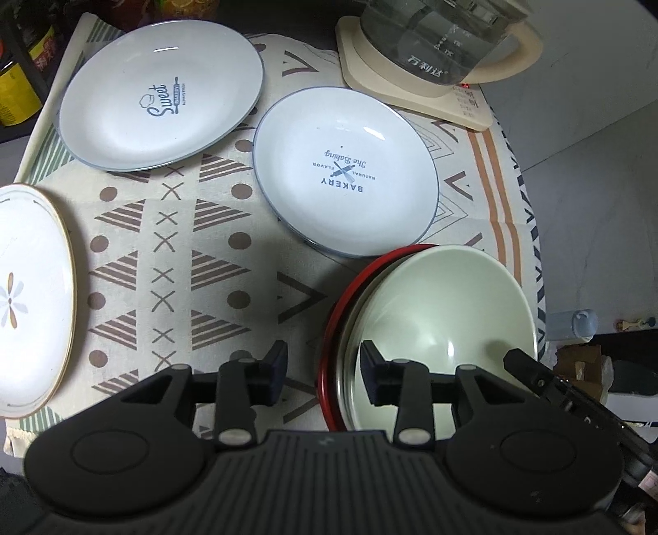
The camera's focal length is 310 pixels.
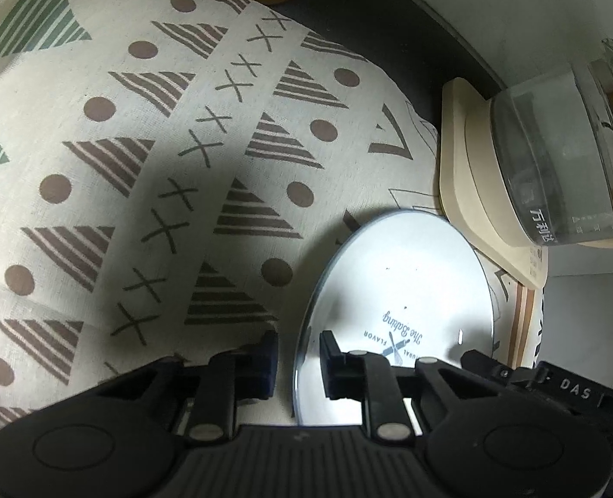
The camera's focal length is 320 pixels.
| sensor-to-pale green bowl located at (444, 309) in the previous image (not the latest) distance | 206 mm |
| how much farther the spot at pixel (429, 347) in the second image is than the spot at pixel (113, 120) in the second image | 84 mm |
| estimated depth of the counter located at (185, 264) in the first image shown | 223 mm |
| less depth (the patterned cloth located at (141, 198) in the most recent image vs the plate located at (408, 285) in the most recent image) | the patterned cloth |
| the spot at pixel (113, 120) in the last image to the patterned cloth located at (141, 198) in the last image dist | 45 mm |
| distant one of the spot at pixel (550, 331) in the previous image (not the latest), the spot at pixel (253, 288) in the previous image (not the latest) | the spot at pixel (550, 331) in the previous image (not the latest) |
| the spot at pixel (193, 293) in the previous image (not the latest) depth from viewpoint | 222 mm |
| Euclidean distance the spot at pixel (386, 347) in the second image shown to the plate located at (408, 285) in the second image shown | 44 mm |
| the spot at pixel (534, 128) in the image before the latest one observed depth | 620 mm |
